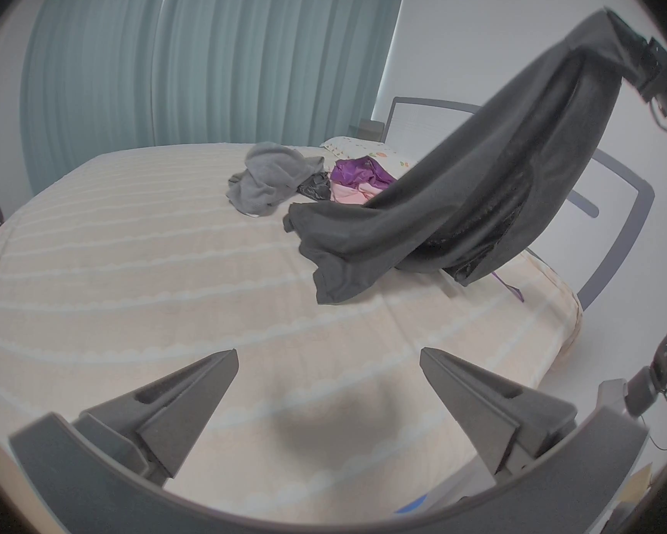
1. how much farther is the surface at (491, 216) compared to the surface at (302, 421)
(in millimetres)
By about 39 mm.
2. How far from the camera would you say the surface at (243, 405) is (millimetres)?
Depth: 149 mm.
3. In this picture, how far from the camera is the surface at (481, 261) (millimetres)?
About 229 mm from the camera.
